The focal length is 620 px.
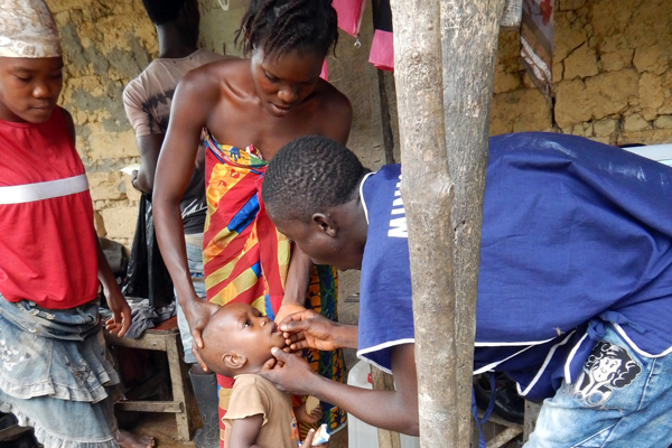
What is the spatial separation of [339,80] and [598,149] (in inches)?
78.2

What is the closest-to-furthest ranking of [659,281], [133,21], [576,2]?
[659,281], [576,2], [133,21]

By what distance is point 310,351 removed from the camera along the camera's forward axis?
7.23 feet

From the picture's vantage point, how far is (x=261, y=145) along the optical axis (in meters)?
2.14

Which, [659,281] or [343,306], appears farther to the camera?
[343,306]

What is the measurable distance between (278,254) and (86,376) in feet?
3.70

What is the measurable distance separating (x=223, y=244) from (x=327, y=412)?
0.76 m

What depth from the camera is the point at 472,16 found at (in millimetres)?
1062

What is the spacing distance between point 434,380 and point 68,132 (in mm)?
2125

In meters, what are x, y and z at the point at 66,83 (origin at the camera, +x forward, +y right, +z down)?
(4.35, -1.87, -0.98)

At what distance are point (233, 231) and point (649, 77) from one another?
2.33m

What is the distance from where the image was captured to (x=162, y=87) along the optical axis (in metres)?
2.88

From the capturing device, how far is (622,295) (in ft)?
4.43

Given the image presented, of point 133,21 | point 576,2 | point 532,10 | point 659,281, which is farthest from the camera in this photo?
point 133,21

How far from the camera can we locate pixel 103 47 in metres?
4.18

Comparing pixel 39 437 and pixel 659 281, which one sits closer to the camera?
pixel 659 281

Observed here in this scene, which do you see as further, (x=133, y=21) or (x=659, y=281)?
(x=133, y=21)

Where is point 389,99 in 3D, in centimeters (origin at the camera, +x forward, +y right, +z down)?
(334, 28, -67)

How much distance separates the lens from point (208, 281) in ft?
7.19

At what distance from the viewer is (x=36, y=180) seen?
2.39m

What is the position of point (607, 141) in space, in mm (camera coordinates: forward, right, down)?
(3365, 1463, -443)

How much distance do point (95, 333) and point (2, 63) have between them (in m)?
1.19

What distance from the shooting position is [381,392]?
1.55 m
